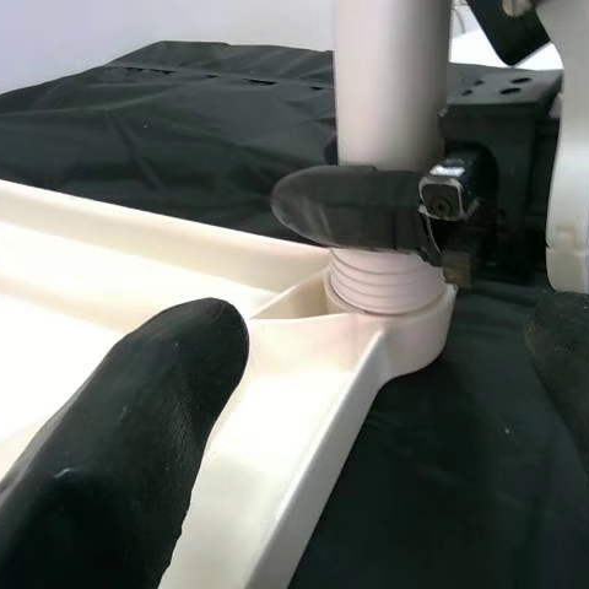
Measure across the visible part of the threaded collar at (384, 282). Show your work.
Real size ≈ 4.6 cm
Edges: (325, 279), (445, 287)
Size in the image = √((445 − 325)² + (287 − 279)²) = 120 px
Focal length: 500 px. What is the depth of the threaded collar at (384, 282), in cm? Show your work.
Depth = focal length × real size ÷ size in the image = 500 × 4.6 ÷ 120 = 19.2 cm
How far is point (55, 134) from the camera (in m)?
0.352
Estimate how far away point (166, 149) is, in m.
0.338
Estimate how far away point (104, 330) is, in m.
0.221
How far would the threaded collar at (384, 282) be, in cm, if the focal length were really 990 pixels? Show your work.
Depth = focal length × real size ÷ size in the image = 990 × 4.6 ÷ 120 = 38.0 cm
